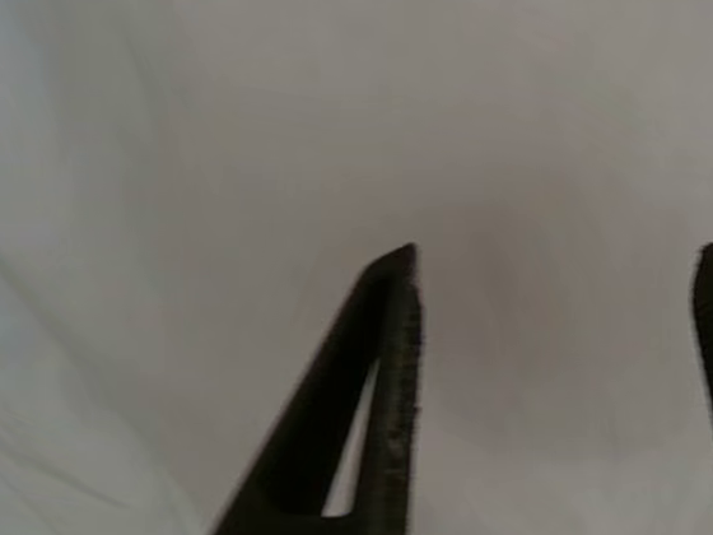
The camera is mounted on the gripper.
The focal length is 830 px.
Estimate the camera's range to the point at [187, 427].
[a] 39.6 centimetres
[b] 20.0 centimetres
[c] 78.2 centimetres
b

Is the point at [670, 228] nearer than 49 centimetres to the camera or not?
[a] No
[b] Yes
b

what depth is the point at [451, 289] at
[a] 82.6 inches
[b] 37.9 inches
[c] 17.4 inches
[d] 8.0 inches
d

